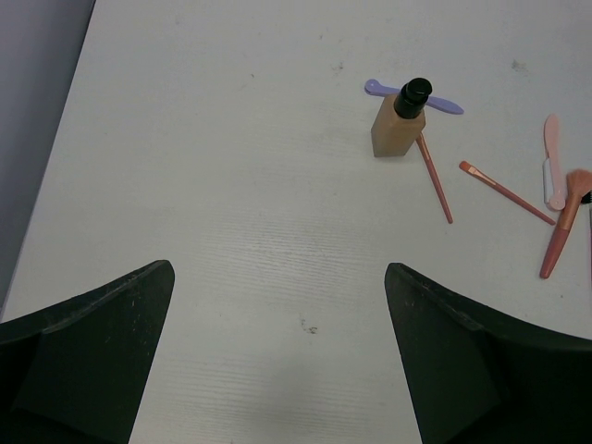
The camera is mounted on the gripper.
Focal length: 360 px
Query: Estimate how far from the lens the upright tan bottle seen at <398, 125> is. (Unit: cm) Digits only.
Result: 29.9
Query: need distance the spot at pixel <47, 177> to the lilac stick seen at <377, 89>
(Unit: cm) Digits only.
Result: 34.7
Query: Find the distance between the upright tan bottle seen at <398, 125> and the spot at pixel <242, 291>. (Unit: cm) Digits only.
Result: 19.8
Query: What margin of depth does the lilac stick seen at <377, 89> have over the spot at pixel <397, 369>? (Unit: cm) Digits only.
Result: 6.0
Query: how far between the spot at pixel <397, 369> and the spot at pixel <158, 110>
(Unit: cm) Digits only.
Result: 34.2
